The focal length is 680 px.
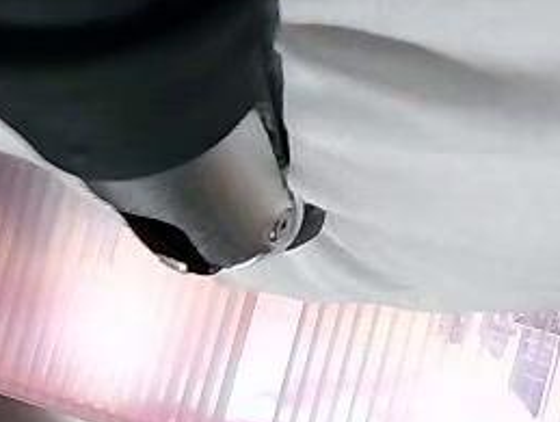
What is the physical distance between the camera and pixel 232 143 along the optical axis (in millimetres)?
107

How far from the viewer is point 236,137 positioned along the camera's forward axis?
10.6 centimetres

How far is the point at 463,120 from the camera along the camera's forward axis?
0.089 metres

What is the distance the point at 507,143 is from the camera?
0.289ft

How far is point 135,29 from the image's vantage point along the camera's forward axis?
78 millimetres

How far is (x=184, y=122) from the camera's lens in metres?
0.096

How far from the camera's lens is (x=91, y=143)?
0.321 ft

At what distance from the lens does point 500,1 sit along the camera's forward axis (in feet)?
0.249

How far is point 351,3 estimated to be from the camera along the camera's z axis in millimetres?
85
